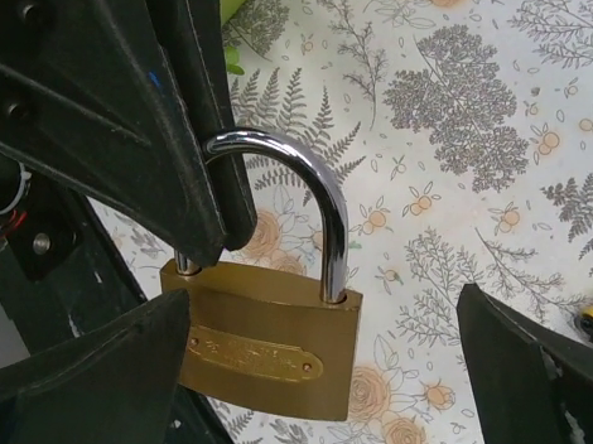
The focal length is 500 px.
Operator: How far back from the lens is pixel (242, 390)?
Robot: 16.5 centimetres.
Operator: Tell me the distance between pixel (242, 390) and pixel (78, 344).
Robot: 7.5 centimetres.
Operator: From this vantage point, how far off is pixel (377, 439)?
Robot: 34.5 centimetres.
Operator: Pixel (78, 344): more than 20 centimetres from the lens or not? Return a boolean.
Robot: False
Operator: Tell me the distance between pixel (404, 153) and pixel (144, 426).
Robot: 29.5 centimetres.
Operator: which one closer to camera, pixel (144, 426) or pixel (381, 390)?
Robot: Pixel (144, 426).
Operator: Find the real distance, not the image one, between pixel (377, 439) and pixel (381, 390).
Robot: 3.5 centimetres.
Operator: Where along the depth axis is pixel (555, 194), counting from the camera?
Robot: 32.5 centimetres.
